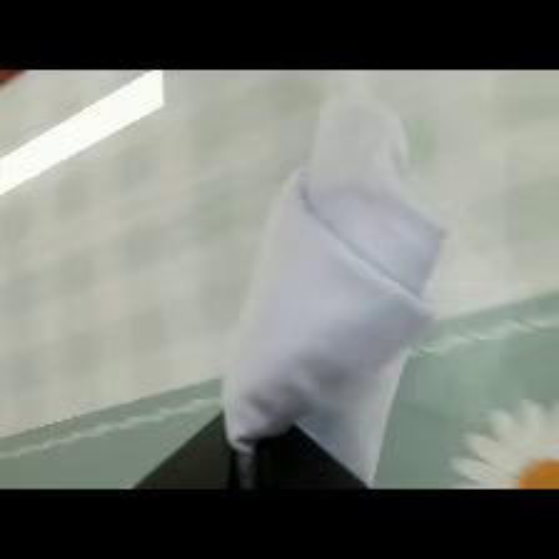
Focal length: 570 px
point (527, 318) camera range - 36.4cm
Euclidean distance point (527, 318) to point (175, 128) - 33.2cm
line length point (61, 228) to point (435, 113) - 37.4cm
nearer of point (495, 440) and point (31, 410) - Point (495, 440)
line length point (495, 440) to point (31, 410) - 43.9cm
